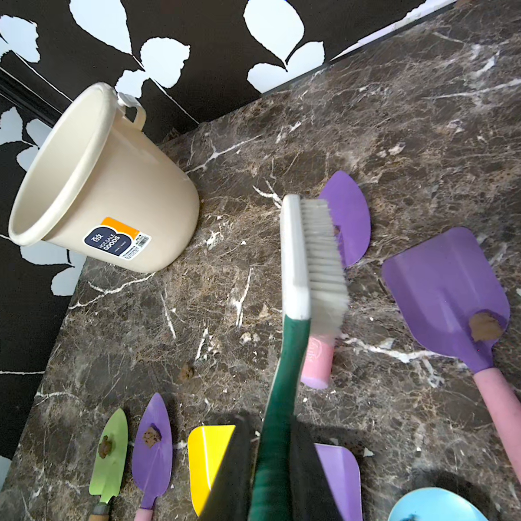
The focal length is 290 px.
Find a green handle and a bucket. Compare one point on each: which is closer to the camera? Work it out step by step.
Green handle: at (273, 480), depth ≈ 7.4 cm
Bucket: at (108, 199), depth ≈ 33.2 cm
Compare the depths: 7.4 < 33.2
Closer to the camera: green handle
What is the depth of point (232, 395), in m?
0.324
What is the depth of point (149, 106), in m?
0.599
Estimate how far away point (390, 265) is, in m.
0.254
